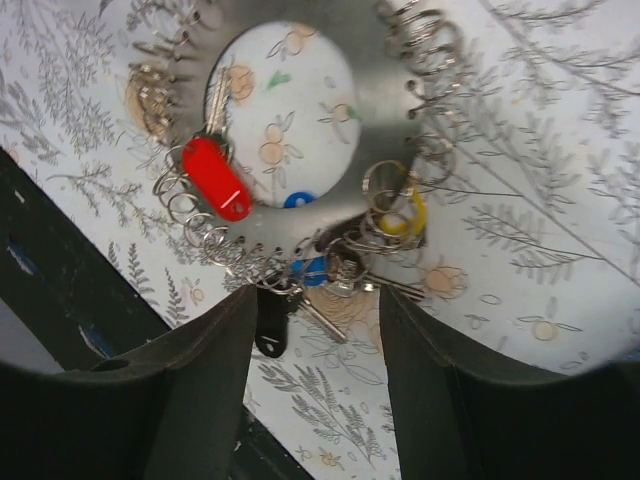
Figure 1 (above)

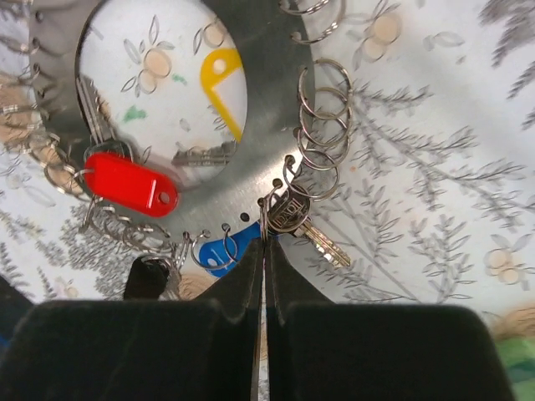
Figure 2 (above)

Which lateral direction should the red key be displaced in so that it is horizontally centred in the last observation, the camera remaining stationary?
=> right
